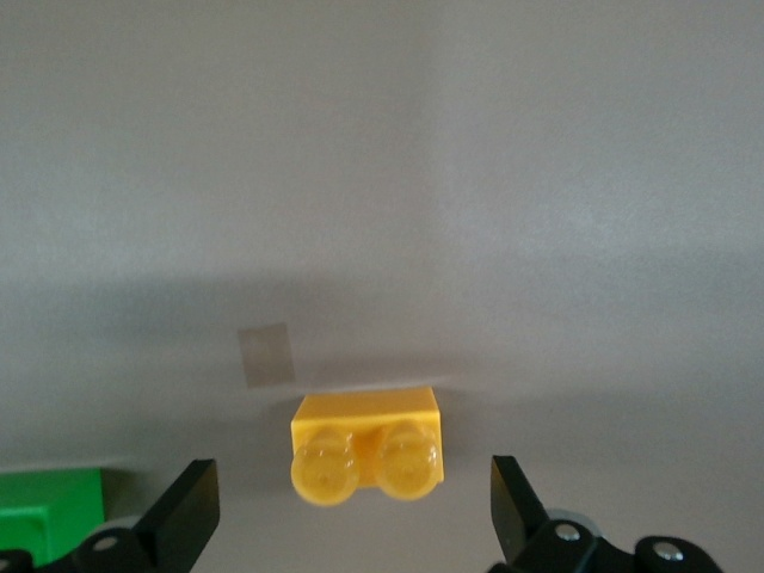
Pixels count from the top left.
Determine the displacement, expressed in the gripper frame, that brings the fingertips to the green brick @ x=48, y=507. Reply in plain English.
Roughly 5.3 inches to the left, 1.3 inches down and 1.2 inches forward.
